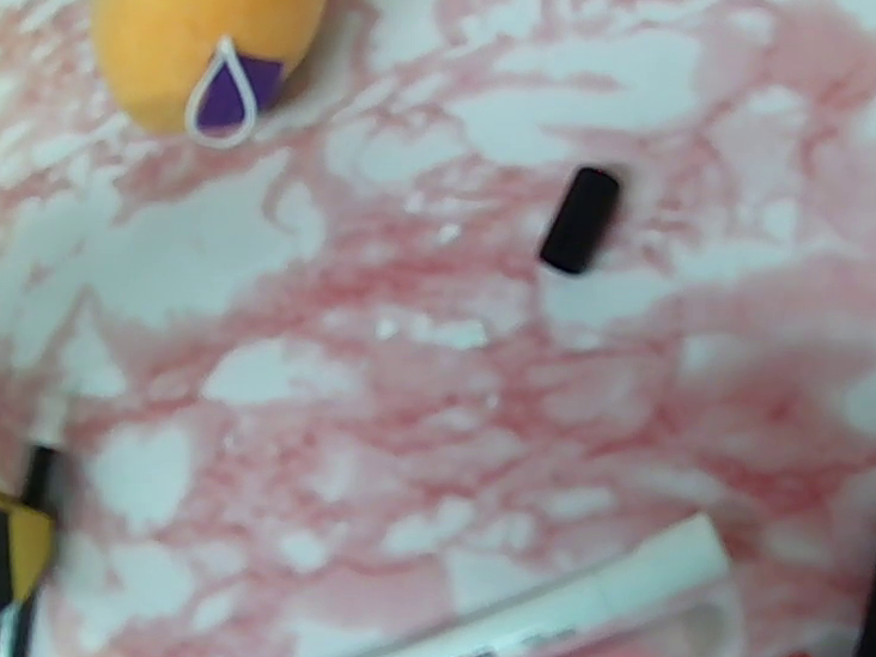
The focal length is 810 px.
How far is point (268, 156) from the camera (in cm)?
29.9
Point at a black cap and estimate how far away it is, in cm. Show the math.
Location: (581, 218)
Endpoints: (557, 272), (608, 167)
Size in pixels = sqrt((608 - 557)^2 + (272 - 167)^2) = 117 px
Real size ≈ 3.5 cm
Distance = focal length * real size / size in pixels = 810 * 3.5 / 117 = 24.2 cm
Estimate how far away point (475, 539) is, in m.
0.224
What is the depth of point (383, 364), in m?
0.251
